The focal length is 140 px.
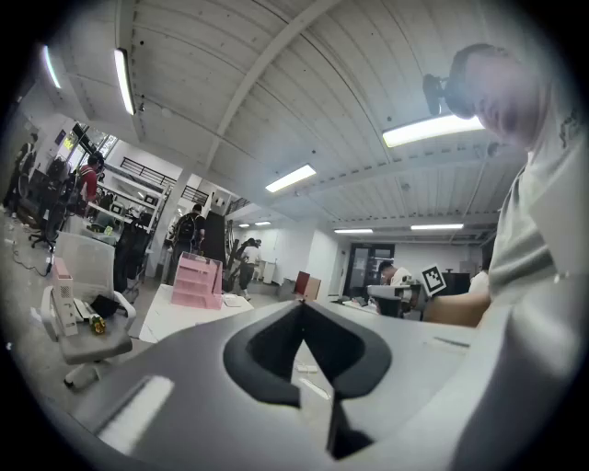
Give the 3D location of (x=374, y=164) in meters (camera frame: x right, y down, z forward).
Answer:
(1.230, -1.106, 1.910)

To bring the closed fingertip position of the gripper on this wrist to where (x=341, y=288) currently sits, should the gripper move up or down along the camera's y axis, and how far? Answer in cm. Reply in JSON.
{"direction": "down", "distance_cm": 207.1}

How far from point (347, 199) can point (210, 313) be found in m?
3.25

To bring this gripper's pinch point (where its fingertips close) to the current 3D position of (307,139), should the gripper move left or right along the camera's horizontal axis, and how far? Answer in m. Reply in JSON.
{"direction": "right", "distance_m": 0.155}

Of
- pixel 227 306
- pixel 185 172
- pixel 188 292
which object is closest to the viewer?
pixel 188 292

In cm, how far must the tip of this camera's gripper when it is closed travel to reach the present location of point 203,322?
78.7

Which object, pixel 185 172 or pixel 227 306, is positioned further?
pixel 185 172

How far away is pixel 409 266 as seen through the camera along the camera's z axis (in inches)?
142.45

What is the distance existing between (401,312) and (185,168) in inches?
165.48

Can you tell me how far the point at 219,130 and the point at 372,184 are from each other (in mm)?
2774

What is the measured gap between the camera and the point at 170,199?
2.46m

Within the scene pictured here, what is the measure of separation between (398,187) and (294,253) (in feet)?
11.25

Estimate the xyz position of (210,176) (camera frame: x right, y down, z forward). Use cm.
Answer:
(-224.4, -149.0, 311.4)

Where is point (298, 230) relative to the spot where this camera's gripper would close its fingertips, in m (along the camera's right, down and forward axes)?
(0.056, -0.156, 4.609)

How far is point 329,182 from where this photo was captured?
262.5 centimetres

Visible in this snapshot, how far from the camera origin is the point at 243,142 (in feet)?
6.86

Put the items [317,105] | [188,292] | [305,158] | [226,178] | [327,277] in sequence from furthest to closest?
1. [327,277]
2. [226,178]
3. [305,158]
4. [317,105]
5. [188,292]

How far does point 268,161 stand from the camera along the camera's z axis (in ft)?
8.21

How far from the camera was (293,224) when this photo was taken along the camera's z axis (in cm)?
502.4

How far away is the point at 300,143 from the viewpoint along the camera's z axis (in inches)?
75.28

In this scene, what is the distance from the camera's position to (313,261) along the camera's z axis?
4188 mm

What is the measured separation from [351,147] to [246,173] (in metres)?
2.40

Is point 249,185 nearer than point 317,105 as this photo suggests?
No

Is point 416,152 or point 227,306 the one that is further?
point 416,152

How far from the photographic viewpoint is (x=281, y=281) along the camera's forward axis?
4.51m

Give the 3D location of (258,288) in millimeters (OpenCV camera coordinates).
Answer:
(-1198, 1710, 4053)

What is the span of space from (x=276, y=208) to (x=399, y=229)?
3.82m
